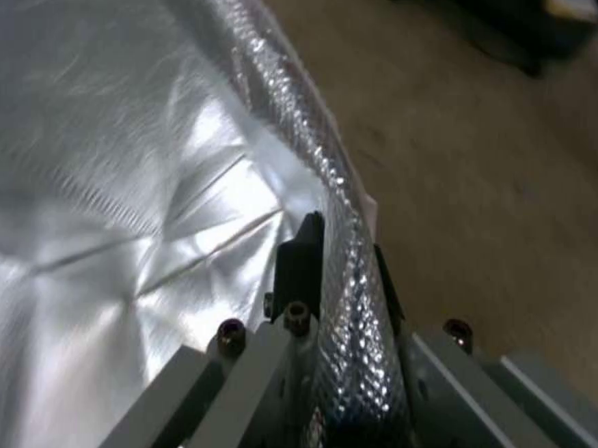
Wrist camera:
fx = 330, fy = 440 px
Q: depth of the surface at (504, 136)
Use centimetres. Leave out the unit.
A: 64.9
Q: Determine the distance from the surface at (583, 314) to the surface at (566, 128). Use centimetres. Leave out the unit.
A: 32.2
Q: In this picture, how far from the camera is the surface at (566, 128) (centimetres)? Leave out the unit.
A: 65.9
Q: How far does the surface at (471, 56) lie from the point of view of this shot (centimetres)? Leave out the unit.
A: 76.2
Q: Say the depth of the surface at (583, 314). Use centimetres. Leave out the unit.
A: 48.1
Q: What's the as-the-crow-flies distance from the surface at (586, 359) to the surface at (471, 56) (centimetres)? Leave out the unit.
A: 52.8
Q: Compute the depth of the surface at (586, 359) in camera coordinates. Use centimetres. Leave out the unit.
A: 44.9
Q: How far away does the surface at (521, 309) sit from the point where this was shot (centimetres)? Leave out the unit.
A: 48.2
